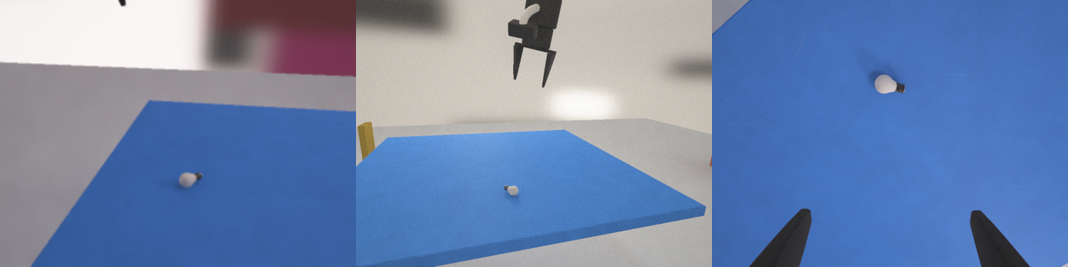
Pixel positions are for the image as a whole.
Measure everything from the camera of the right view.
**If I wanted my jaws lined up with the bulb near column 888, row 85, how far would I slide sideways?**
0.4 cm to the left

**What is the forward (approach-axis) distance from the jaw tips to the bulb near column 888, row 85?**
roughly 28.5 cm

